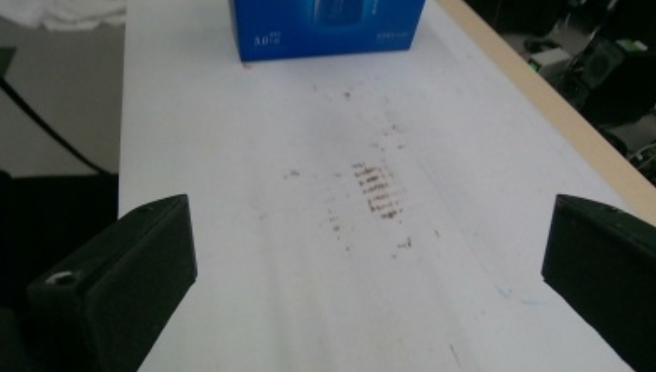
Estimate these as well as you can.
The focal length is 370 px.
Input: Checking: how far is the smudges at x=375, y=190 from the point at x=101, y=77?
Output: 1498 mm
Input: How far is the point at x=497, y=49 located from the point at x=20, y=66?
Output: 1736 mm
Input: Compute the depth of the point at x=101, y=77 in camera coordinates.
Output: 1448 mm
Input: i need the depth for the smudges at x=375, y=190
Output: 366 mm
Input: Camera-wise, the point at x=20, y=66 or the point at x=497, y=49, which is closer?
Output: The point at x=497, y=49
Input: Check which of the point at x=44, y=71 and the point at x=133, y=57 is farther from the camera.
Output: The point at x=44, y=71
